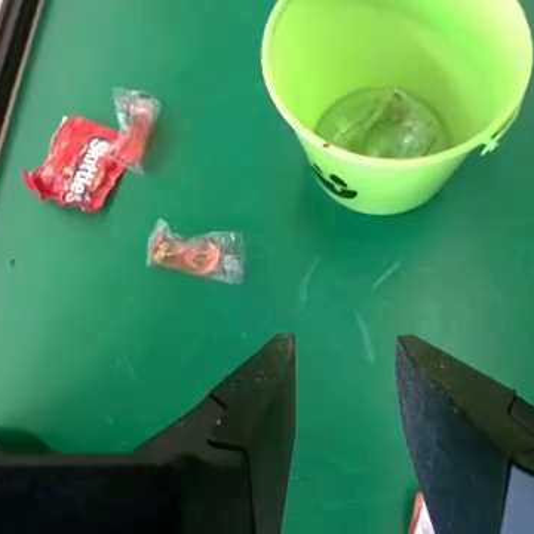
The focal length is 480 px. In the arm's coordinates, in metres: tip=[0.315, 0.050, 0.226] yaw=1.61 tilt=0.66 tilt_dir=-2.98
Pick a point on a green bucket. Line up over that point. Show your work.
Green bucket: pixel (442, 49)
Where the gripper would land: (352, 400)
Error right in the image ≈ 0.070 m
Error up in the image ≈ 0.229 m
Image right, in the arm's axes = (cos(yaw), sin(yaw)) = (cos(1.61), sin(1.61)) = (-0.039, 0.999)
Image up, in the arm's axes = (-sin(yaw), cos(yaw)) = (-0.999, -0.039)
Move = error right × image right + error up × image up = 0.070 × (-0.039, 0.999) + 0.229 × (-0.999, -0.039) = (-0.232, 0.061) m
New position = tip + move = (0.315, 0.050) + (-0.232, 0.061) = (0.083, 0.111) m
Length of the move = √((-0.232)² + 0.061²) = 0.240 m
Lined up already (within 0.02 m)? 0.240 ≥ 0.02, so no
